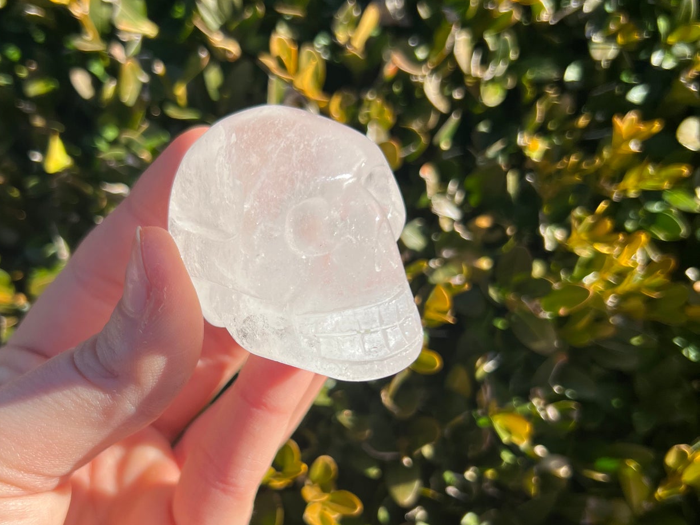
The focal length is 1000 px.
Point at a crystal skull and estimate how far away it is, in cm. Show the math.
Position in the image: (297, 241)
Edges: (218, 123), (383, 376)
Size in the image = sqrt((383 - 218)**2 + (376 - 123)**2) = 302 px
Real size ~ 5.6 cm
Distance from the camera = focal length * real size / size in the image = 1000 * 5.6 / 302 = 18.5 cm
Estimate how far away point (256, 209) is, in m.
0.18
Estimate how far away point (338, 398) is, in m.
0.22
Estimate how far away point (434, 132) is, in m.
0.22
